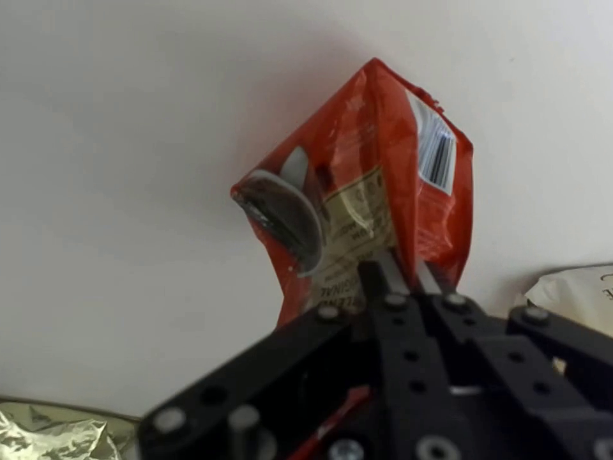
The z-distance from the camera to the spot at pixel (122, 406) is 0.411 metres.
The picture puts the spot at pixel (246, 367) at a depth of 0.099 metres.
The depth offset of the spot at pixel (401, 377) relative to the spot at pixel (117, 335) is -0.254 metres.
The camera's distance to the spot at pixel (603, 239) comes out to 0.311 metres.
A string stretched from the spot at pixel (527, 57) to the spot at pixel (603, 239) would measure 0.156 metres.
